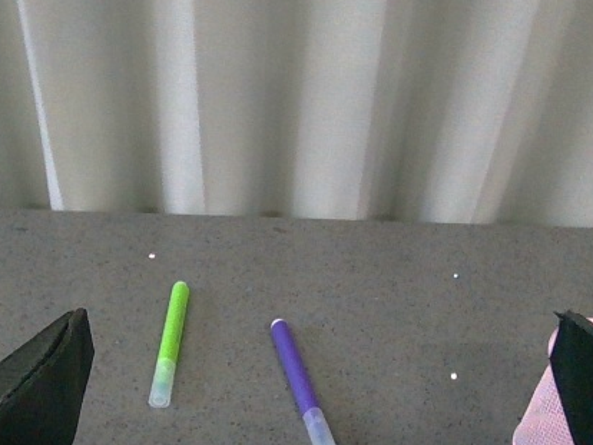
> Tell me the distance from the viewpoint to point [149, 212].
About 68.3 cm
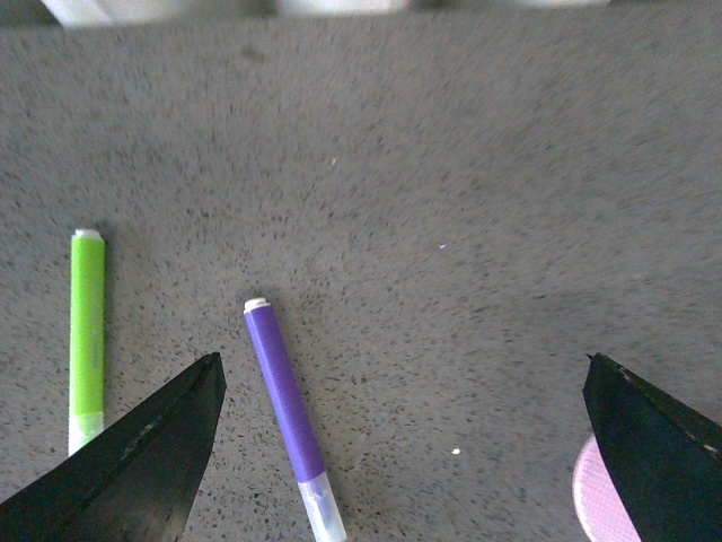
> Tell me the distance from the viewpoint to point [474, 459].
About 24.6 cm
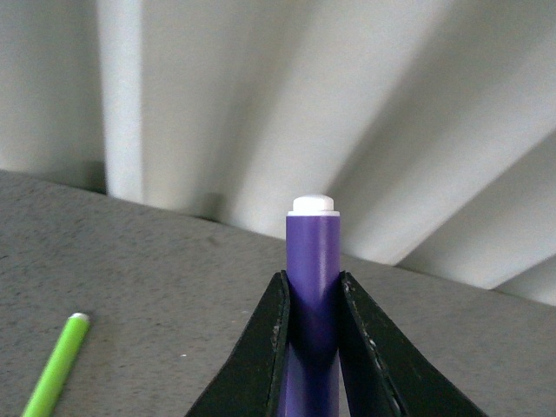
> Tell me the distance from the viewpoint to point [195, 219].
About 38.7 cm
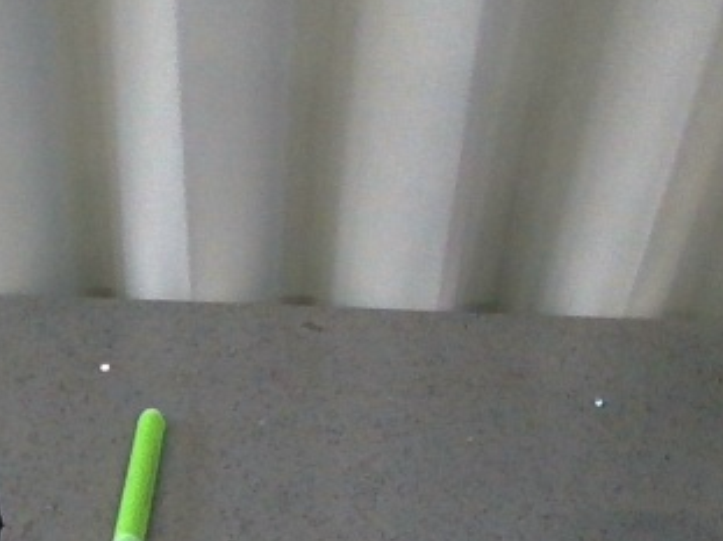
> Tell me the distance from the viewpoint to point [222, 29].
About 55.0 cm
